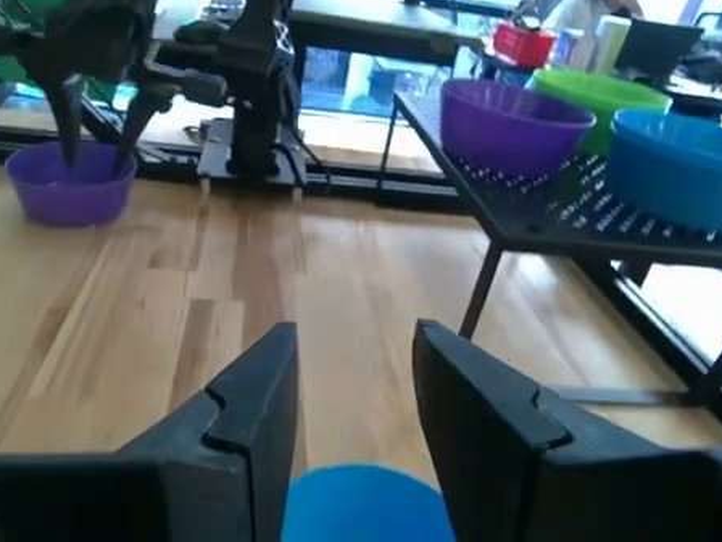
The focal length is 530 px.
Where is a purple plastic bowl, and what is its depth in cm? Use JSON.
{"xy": [514, 131], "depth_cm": 36.9}
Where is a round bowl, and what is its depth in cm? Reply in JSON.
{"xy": [353, 502], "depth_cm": 26.3}
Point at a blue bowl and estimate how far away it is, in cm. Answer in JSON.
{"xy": [700, 173], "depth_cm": 32.4}
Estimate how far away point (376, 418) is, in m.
0.351
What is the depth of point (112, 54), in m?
0.341
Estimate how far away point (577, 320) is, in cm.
48.3
